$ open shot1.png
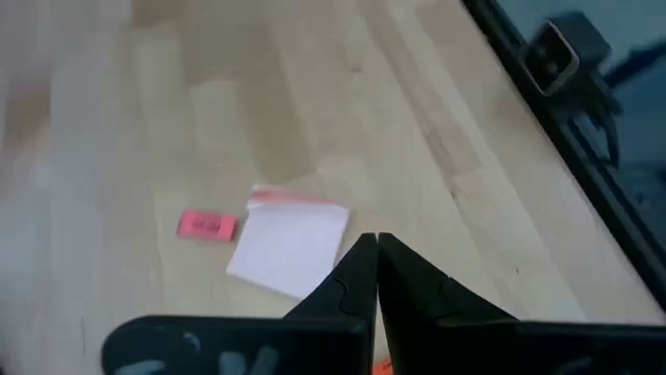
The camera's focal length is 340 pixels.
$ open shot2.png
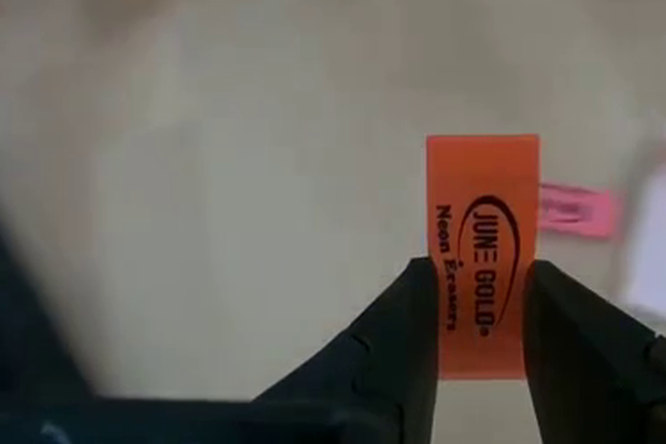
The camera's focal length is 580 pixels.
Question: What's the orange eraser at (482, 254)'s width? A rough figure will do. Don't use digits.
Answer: Two centimetres.

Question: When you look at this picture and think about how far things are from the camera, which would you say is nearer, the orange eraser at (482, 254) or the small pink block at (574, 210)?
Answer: The orange eraser.

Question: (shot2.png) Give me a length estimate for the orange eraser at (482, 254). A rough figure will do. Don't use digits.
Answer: Five centimetres.

